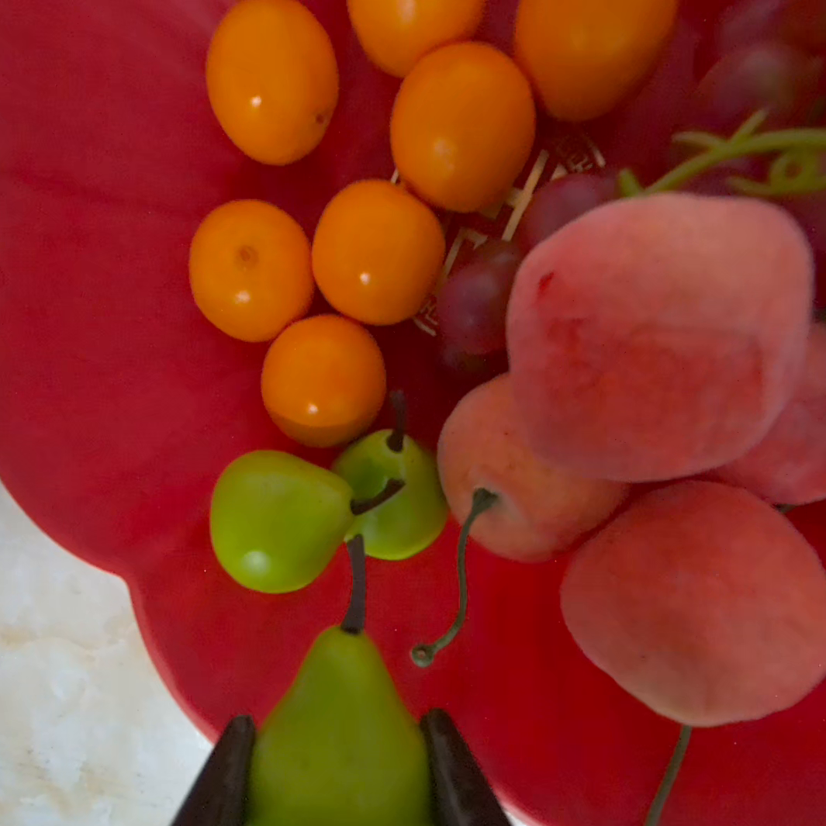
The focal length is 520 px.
From the hand camera, give the fruit bowl at <65, 266>'s vertical offset from the gripper centerline. Report lengths in centimeters.
=> 6.6 centimeters up
What's the camera's distance to the fruit bowl at <65, 266> in centimeters?
=> Around 13.0 centimeters
The green pear at <340, 797> closer than 1 centimeter to the fingertips?
=> Nope
Determine if the fruit bowl at <65, 266> is positioned left of the end effector.
=> Yep
